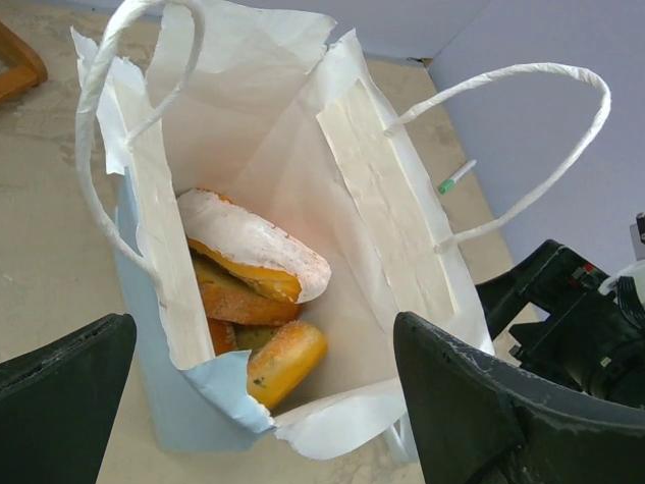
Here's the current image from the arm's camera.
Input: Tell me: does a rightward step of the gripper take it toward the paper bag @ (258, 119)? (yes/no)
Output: No.
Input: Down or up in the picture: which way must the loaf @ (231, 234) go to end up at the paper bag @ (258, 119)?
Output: Up.
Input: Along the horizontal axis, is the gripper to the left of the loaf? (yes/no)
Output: No.
